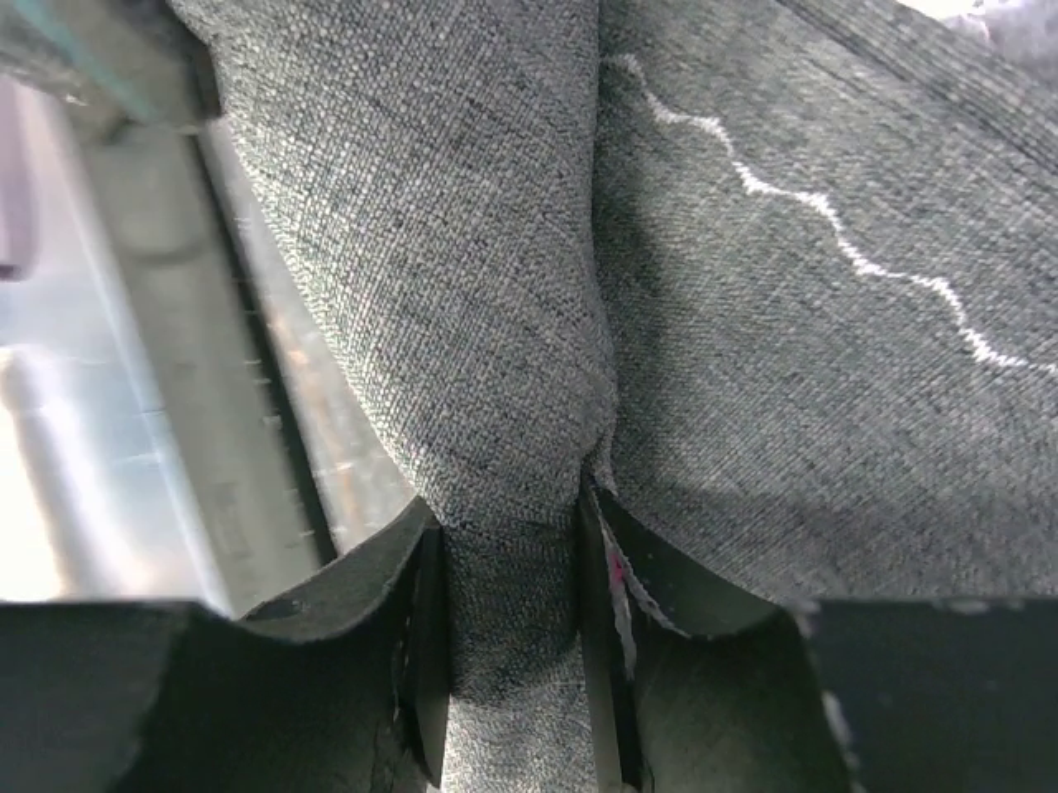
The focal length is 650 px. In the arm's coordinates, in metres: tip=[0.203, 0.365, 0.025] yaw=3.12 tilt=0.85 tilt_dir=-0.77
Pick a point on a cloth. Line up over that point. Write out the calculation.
Cloth: at (721, 251)
Spot straight below the gripper: (554, 468)
Error right in the image ~ 0.039 m
Error up in the image ~ 0.055 m
Image right, in the arm's axes = (cos(yaw), sin(yaw)) = (cos(3.12), sin(3.12)) = (-1.000, 0.022)
Image up, in the arm's axes = (-sin(yaw), cos(yaw)) = (-0.022, -1.000)
Move = error right * image right + error up * image up = 0.039 * (-1.000, 0.022) + 0.055 * (-0.022, -1.000) = (-0.040, -0.054) m
New position = tip + move = (0.203, 0.365) + (-0.040, -0.054) = (0.163, 0.311) m
Distance to move = sqrt((-0.040)**2 + (-0.054)**2) = 0.067 m
Lined up before the move (within 0.02 m)? 0.067 >= 0.02, so no
